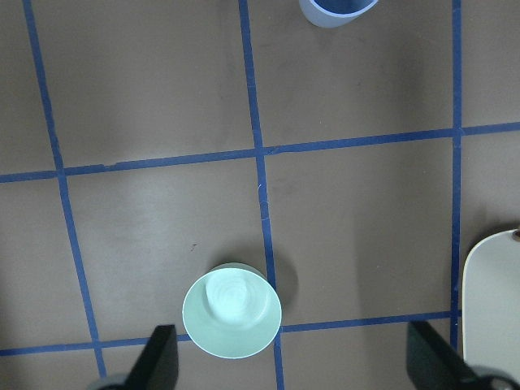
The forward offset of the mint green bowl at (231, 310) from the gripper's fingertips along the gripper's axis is 32.5 cm.
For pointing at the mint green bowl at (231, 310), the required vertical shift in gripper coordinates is down.
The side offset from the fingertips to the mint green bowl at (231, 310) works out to 5.2 cm to the left.
